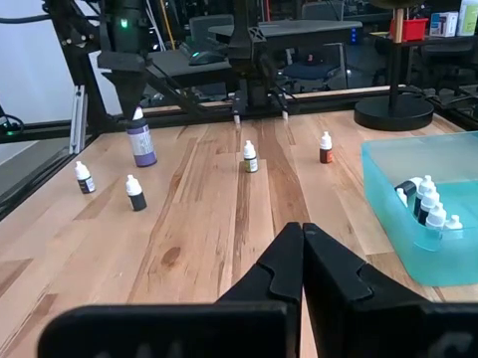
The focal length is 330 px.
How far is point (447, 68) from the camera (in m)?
3.334
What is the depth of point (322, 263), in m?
0.076
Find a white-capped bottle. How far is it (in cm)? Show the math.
Position in the image: (83, 174)
Edges: (78, 161), (89, 192)
Size in pixels = √((89 - 78)² + (192 - 161)²) = 33 px
Actual size ≈ 4.8 cm
Distance from the camera = focal length × actual size / size in pixels = 330 × 4.8 / 33 = 48.0 cm
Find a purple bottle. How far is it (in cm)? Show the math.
Position in the image: (138, 132)
Edges: (133, 115), (147, 165)
Size in pixels = √((147 - 133)² + (165 - 115)²) = 52 px
Actual size ≈ 8.5 cm
Distance from the camera = focal length × actual size / size in pixels = 330 × 8.5 / 52 = 53.9 cm
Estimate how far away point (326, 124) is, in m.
0.662
